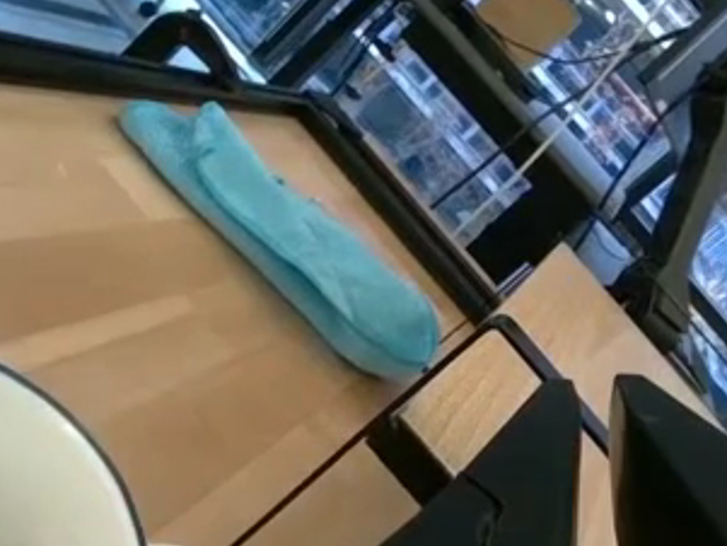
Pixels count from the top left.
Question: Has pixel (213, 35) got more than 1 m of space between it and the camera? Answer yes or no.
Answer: No.

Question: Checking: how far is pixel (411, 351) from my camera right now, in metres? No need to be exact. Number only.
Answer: 0.52

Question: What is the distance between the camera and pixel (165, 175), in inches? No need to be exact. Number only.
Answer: 20

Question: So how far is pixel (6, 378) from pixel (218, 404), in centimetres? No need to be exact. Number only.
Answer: 23

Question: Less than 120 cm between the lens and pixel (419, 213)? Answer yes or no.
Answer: Yes.

